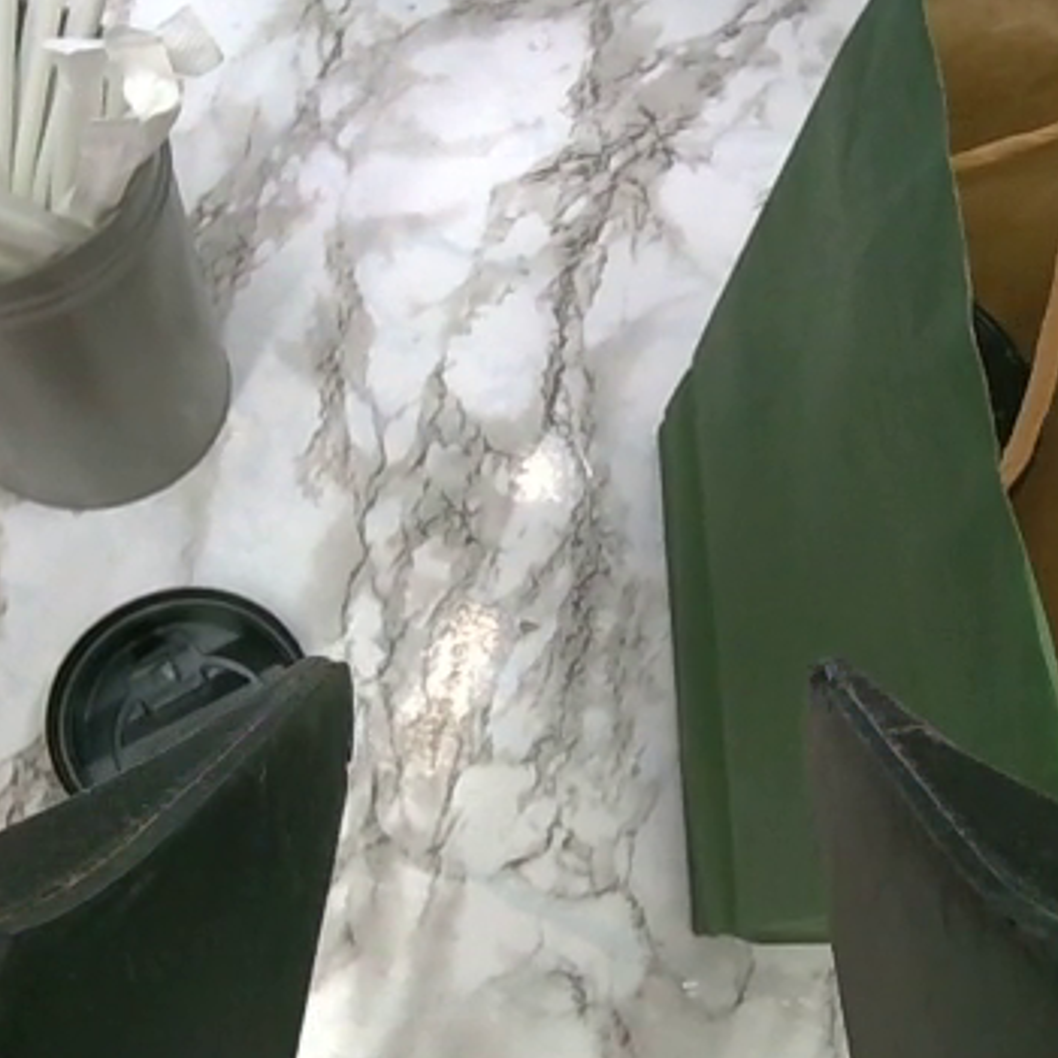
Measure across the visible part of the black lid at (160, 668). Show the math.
Actual size ≈ 8.3 cm
Edge pixels: (48, 732), (261, 611)
Size in the image = √((261 − 48)² + (732 − 611)²) = 245 px
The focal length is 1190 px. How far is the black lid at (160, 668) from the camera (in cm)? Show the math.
Distance = focal length × actual size / size in the image = 1190 × 8.3 / 245 = 40.3 cm
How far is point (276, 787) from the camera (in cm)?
11.6
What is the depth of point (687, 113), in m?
0.58
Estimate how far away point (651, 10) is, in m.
0.60
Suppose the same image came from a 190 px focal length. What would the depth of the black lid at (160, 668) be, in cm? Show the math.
Distance = focal length × actual size / size in the image = 190 × 8.3 / 245 = 6.4 cm
